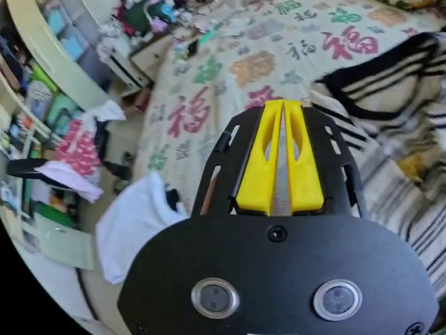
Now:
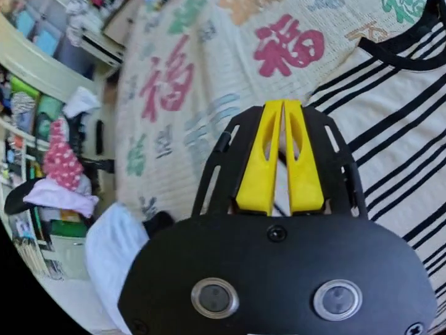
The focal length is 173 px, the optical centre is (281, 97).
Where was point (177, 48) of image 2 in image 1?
[199, 94]
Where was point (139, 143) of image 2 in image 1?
[162, 149]
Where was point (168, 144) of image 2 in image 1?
[185, 151]
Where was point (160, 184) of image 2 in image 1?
[176, 177]
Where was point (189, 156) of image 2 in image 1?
[198, 160]
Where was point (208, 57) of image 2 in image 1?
[219, 105]
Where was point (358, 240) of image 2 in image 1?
on the gripper
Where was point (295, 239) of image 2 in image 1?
on the gripper
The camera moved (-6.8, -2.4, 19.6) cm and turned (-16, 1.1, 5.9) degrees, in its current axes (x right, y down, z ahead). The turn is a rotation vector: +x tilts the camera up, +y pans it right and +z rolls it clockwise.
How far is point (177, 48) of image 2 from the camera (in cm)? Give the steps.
Same point in image 1: (199, 94)
Lens distortion: too large to triangulate
Depth by eye ≈ 34.1 cm
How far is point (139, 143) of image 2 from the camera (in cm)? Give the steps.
Same point in image 1: (162, 149)
Lens distortion: too large to triangulate
Depth by eye ≈ 28.7 cm
